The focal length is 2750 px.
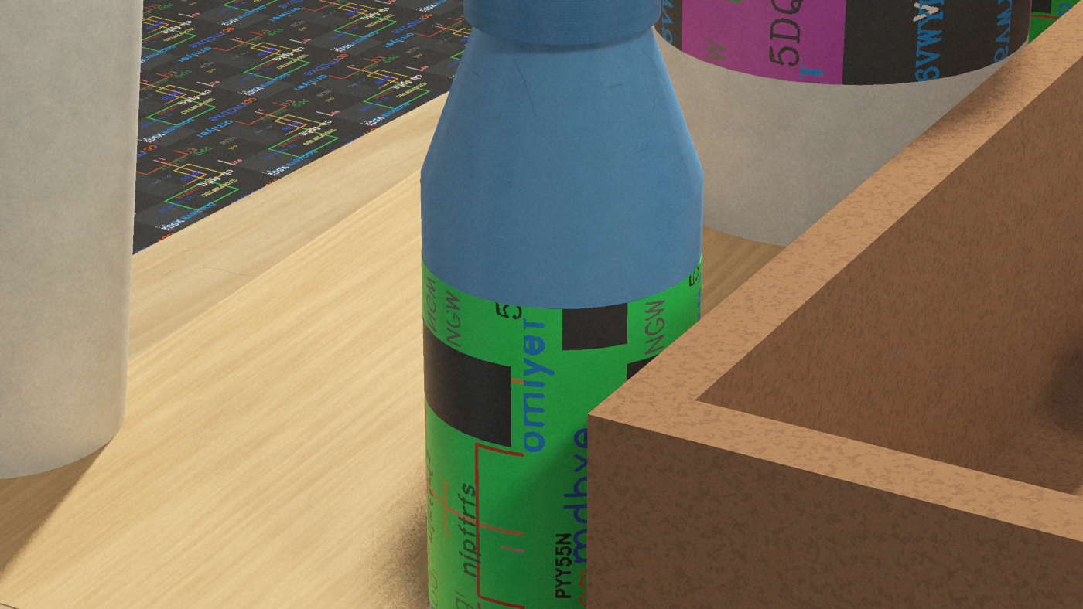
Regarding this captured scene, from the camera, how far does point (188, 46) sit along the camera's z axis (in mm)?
2917

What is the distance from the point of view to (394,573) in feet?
1.623

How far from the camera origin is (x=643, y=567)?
394 mm

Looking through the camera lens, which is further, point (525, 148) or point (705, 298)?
point (705, 298)

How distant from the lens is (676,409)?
39.0 centimetres

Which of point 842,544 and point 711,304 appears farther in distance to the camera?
point 711,304

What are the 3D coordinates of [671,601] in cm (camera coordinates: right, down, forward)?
(1.9, 4.3, 39.4)

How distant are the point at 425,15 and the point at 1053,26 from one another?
2.493 metres

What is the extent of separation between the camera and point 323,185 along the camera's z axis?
0.659m

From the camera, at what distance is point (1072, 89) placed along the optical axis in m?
0.520

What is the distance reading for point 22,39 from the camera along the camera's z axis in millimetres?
483

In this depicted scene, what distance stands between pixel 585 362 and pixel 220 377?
164 mm

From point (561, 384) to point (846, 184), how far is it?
0.211 m

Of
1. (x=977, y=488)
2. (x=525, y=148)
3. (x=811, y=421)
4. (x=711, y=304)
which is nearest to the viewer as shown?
(x=977, y=488)

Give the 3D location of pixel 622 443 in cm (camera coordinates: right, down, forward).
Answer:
(1.1, 2.0, 38.7)

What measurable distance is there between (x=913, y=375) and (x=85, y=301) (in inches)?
6.17

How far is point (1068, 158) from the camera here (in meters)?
0.527

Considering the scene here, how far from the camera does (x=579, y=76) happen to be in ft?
1.335

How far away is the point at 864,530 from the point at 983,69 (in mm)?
264

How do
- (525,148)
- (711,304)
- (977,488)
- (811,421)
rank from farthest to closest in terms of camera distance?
(711,304), (811,421), (525,148), (977,488)

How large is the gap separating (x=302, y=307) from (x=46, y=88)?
0.389 feet

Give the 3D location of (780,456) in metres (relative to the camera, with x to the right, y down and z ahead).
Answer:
(0.033, 0.021, 0.377)
